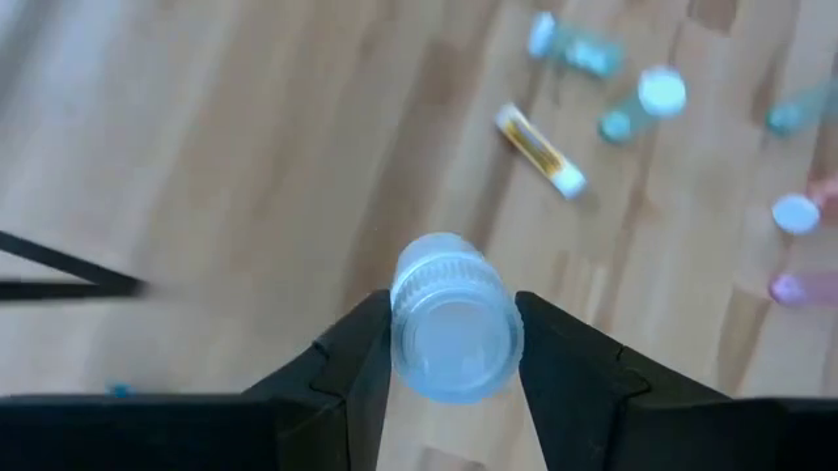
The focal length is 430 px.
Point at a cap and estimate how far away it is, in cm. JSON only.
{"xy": [795, 209], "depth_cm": 31.0}
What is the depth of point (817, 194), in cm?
31.7
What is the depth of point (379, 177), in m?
0.294
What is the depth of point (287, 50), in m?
0.297
